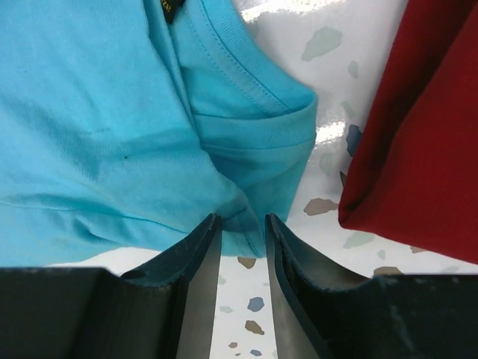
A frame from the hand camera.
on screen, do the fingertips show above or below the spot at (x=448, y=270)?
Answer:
above
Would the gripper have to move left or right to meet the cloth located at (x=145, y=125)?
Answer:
left
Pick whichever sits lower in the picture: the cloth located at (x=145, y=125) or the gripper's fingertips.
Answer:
the gripper's fingertips
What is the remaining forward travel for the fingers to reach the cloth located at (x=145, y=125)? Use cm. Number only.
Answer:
3.9
